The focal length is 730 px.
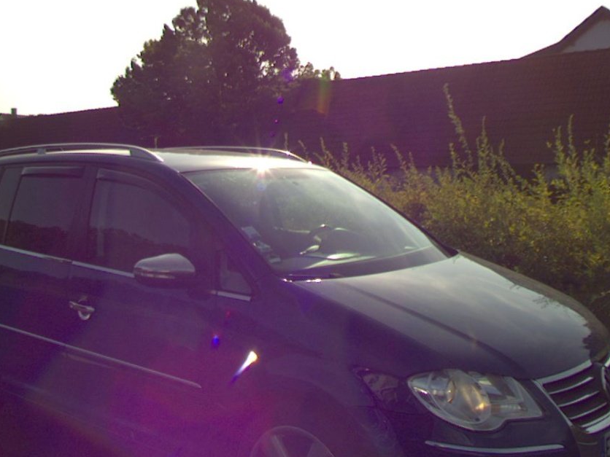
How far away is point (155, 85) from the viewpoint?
105ft

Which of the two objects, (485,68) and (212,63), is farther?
(212,63)

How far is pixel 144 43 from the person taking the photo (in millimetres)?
33793

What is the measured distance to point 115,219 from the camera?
18.1 ft

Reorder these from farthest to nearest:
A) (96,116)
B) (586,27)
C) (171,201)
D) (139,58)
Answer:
(96,116), (586,27), (139,58), (171,201)

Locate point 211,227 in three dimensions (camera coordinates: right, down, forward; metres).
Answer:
(-0.65, -0.01, 5.07)

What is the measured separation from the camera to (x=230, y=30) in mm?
33611

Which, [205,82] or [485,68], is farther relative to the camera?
[205,82]

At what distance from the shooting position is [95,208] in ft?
18.1

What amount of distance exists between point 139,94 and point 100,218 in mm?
28885

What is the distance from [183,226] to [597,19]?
1553 inches

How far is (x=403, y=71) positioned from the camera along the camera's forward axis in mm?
30937

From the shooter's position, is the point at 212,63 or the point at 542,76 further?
the point at 212,63

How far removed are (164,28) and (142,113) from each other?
3965 millimetres

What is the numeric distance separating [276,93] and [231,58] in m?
4.52

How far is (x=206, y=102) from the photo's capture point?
30.8 m

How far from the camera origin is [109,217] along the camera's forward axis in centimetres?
554

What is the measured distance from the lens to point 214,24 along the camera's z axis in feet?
103

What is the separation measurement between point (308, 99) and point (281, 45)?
288cm

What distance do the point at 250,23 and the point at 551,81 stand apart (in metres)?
13.3

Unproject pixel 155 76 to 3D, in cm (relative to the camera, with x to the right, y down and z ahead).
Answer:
(-667, -654, 3144)

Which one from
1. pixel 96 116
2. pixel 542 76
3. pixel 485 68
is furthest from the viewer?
pixel 96 116

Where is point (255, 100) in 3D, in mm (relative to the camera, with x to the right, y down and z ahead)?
(-2296, -5663, 32629)
